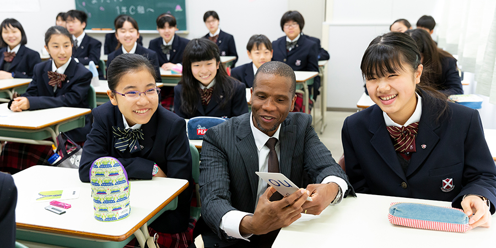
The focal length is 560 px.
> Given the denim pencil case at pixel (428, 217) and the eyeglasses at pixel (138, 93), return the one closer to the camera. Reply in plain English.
Between the denim pencil case at pixel (428, 217) and the eyeglasses at pixel (138, 93), the lens is nearest to the denim pencil case.
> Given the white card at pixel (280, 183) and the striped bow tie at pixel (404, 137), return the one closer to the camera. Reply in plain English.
Between the white card at pixel (280, 183) and the striped bow tie at pixel (404, 137), the lens is nearest to the white card.
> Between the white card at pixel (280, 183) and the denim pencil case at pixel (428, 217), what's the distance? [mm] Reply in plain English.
distance from the white card at pixel (280, 183) to the denim pencil case at pixel (428, 217) is roughly 357 mm
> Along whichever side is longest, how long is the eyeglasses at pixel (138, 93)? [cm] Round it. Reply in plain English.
The real-world length of the eyeglasses at pixel (138, 93) comes to approximately 14 cm.
